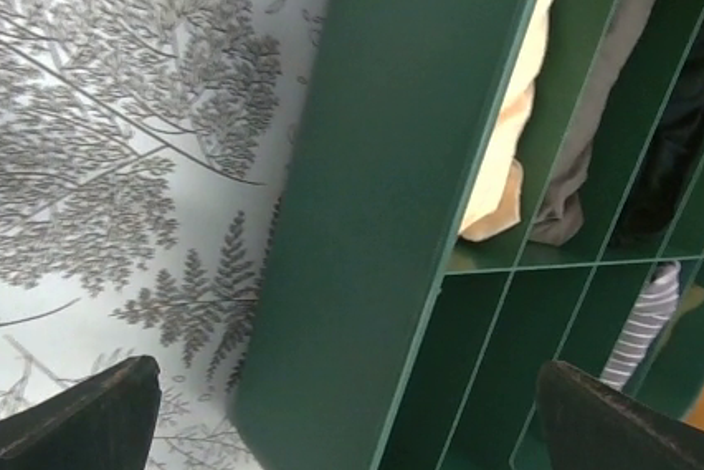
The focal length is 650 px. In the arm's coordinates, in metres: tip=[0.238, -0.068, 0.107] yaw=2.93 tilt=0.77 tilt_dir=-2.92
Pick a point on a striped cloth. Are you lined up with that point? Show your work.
Striped cloth: at (653, 311)
Going straight down, the gripper lands at: (160, 232)
Gap right in the image ≈ 0.222 m
Gap up in the image ≈ -0.094 m
Image right, in the arm's axes = (cos(yaw), sin(yaw)) = (cos(2.93), sin(2.93)) = (-0.978, 0.210)
Image up, in the arm's axes = (-sin(yaw), cos(yaw)) = (-0.210, -0.978)
Move = gap right · image right + gap up · image up = 0.222 · (-0.978, 0.210) + (-0.094) · (-0.210, -0.978) = (-0.197, 0.139) m
Target = tip + move = (0.238, -0.068) + (-0.197, 0.139) = (0.041, 0.071) m
Length of the move = √((-0.197)² + 0.139²) = 0.241 m
Lined up (within 0.02 m)? 0.241 ≥ 0.02, so no
